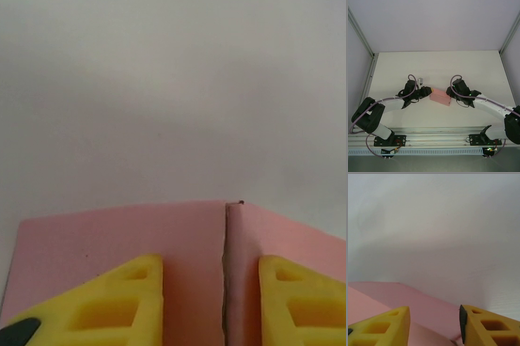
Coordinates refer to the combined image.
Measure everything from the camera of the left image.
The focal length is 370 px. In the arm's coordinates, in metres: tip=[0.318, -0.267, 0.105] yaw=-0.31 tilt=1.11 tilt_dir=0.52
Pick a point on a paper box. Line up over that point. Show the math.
Paper box: at (185, 242)
Spot straight below the gripper: (34, 261)
Gap right in the picture ≈ -0.014 m, ignoring height (the point only appears right of the landing spot because of the viewpoint)
Gap up in the picture ≈ 0.008 m
Picture right, in the arm's axes = (cos(yaw), sin(yaw)) = (cos(-0.31), sin(-0.31)) = (0.952, -0.305)
Picture up, in the arm's axes = (-sin(yaw), cos(yaw)) = (0.305, 0.952)
Move = gap right × picture right + gap up × picture up = -0.014 × (0.952, -0.305) + 0.008 × (0.305, 0.952) = (-0.011, 0.012) m
New position = tip + move = (0.318, -0.267) + (-0.011, 0.012) = (0.307, -0.255) m
Length of the move = √((-0.011)² + 0.012²) = 0.016 m
Lined up before the move (within 0.02 m)? 0.016 < 0.02, so yes
